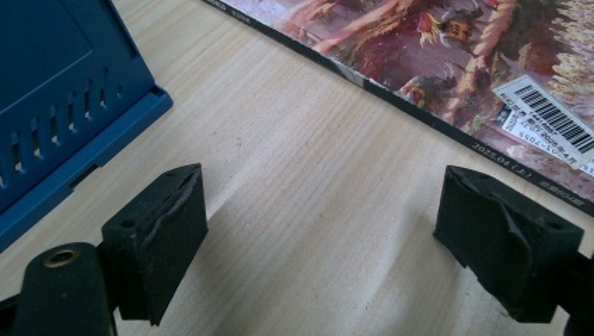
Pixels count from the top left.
The range from the camera to the point at (547,65) is fourteen centimetres.
The range from the camera to the point at (486,210) is seven centimetres.
When the point at (374,23) and the point at (181,289) are compared by camera distance, the farther is the point at (374,23).
Comparing how far the point at (531,39) and the point at (474,203) are from the camera, the nearer is the point at (474,203).
The depth at the point at (244,189) is eleven centimetres.
The point at (547,65) and the point at (181,289) are eighteen centimetres apart.
